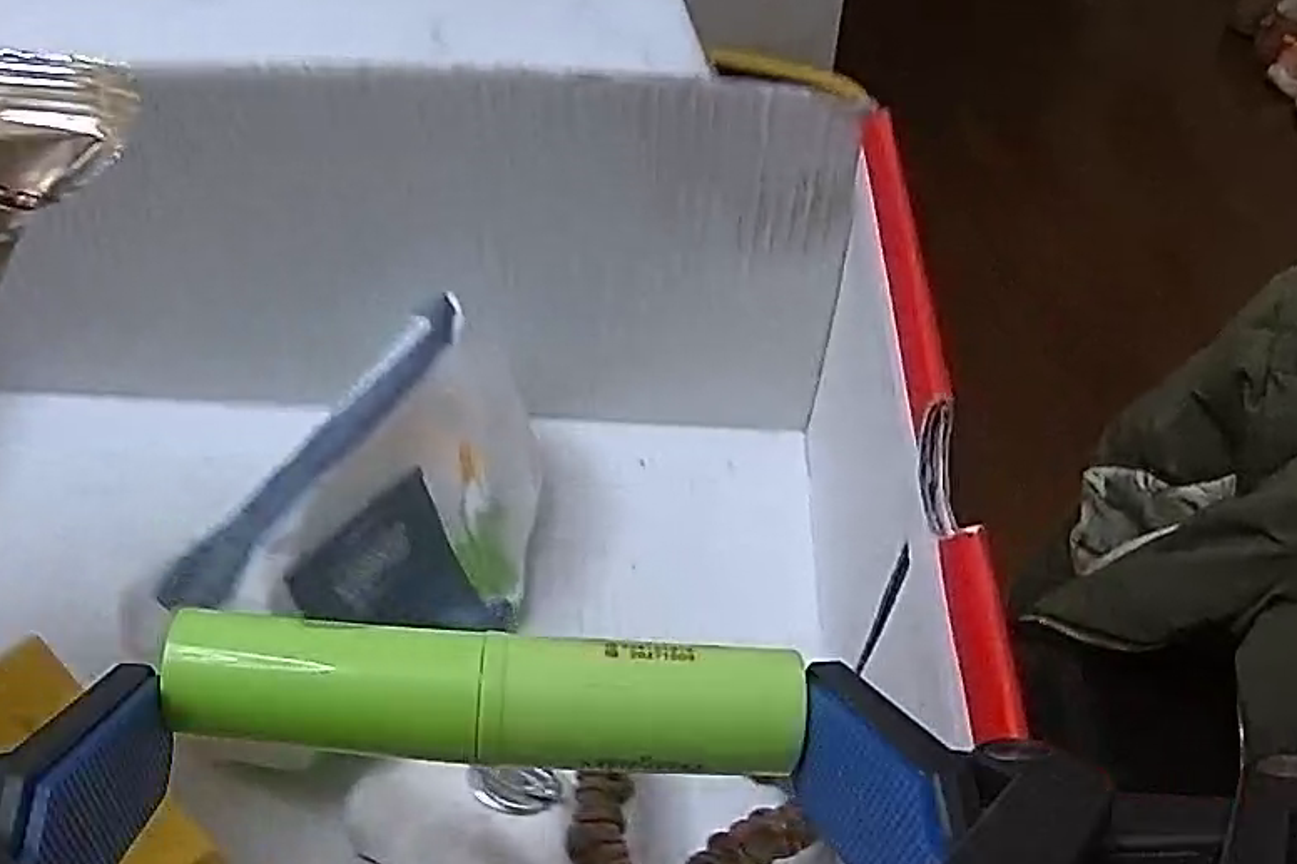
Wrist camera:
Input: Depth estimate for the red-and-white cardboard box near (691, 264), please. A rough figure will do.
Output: Its depth is about 30 cm.
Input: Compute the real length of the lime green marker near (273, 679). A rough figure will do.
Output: 7 cm end to end.
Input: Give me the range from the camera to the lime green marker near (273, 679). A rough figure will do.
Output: Looks like 13 cm.
